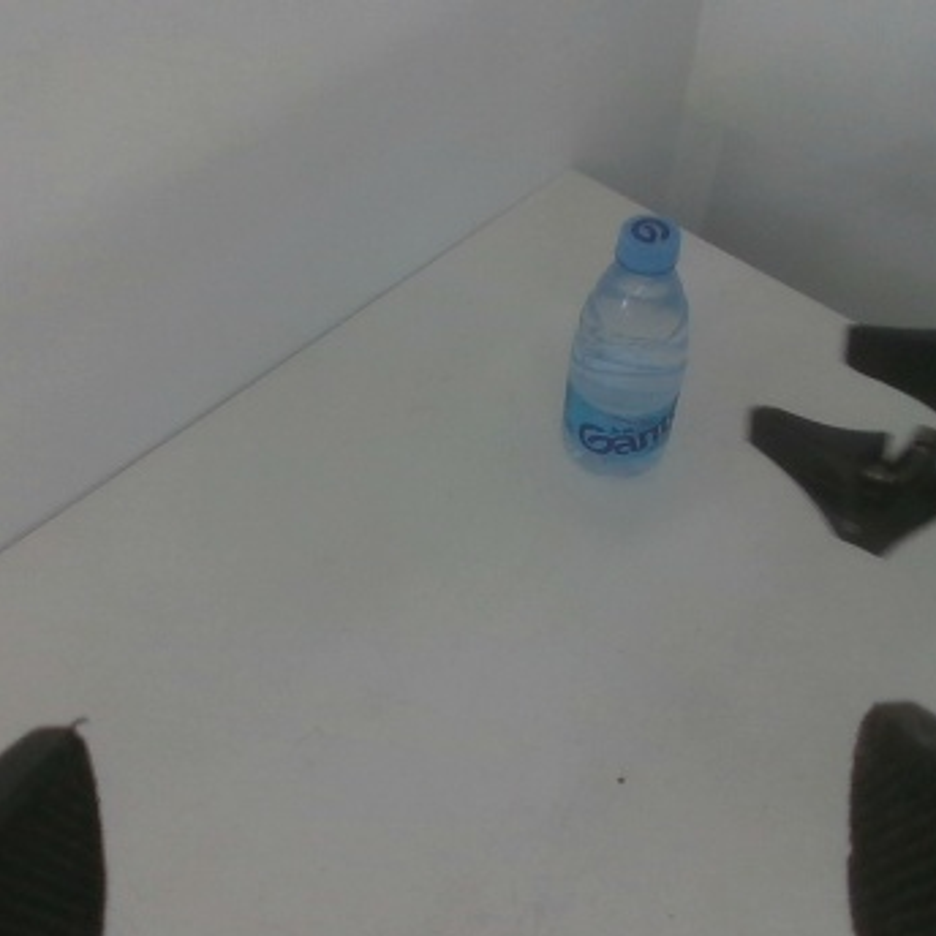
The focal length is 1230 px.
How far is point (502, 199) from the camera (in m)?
0.89
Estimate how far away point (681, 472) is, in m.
0.74
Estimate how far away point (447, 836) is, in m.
0.61
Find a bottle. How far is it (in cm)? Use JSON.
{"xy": [629, 344], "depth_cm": 64.0}
